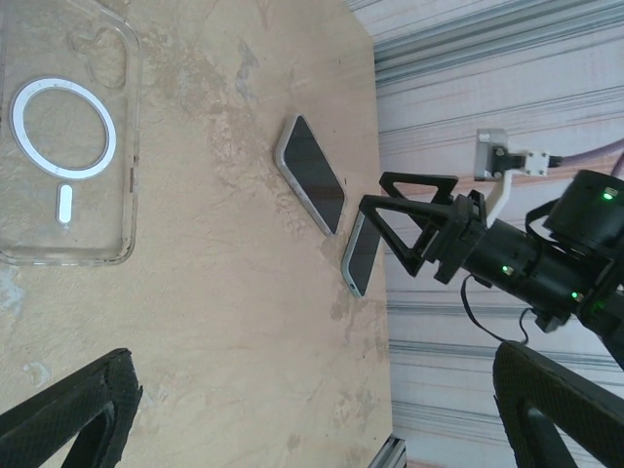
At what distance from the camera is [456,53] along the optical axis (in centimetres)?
67.9

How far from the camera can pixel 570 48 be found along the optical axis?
23.72 inches

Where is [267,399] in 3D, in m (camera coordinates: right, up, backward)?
(-0.038, -0.158, -0.356)

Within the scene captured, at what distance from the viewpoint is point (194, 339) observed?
11.14 inches

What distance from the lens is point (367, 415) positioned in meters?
0.565

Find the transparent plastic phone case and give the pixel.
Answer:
(68, 146)

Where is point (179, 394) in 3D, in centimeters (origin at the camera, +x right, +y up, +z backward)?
(-9.1, -11.5, -26.7)

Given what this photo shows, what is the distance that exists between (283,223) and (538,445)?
0.331m

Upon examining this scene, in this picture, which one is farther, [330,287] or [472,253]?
[330,287]

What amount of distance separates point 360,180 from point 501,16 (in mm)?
367

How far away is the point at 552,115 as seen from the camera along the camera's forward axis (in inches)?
24.17

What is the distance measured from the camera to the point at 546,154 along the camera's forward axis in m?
0.290

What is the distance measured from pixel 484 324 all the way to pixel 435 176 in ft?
1.281

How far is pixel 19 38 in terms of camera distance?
193mm

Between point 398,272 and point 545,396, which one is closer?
point 545,396

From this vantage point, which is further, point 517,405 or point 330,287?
point 330,287

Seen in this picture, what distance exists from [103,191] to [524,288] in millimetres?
341

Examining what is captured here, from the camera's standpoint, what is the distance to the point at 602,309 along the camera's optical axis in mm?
313
